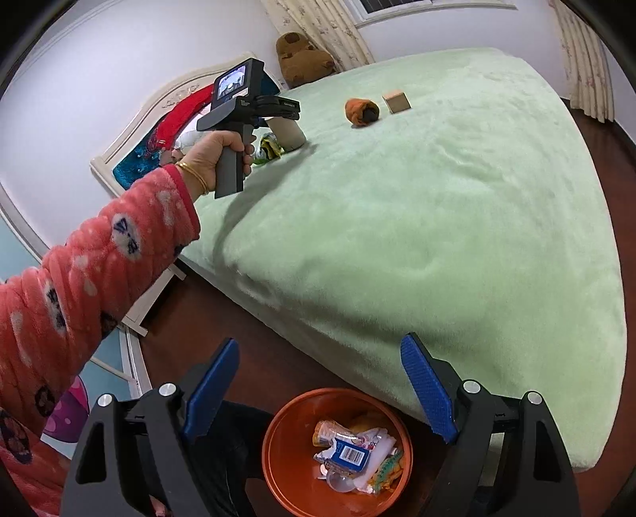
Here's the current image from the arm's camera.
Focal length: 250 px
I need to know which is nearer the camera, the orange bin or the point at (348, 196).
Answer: point at (348, 196)
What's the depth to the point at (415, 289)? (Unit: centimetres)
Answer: 13.6
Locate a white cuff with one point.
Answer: not found
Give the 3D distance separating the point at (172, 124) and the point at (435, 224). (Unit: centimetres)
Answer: 144.9
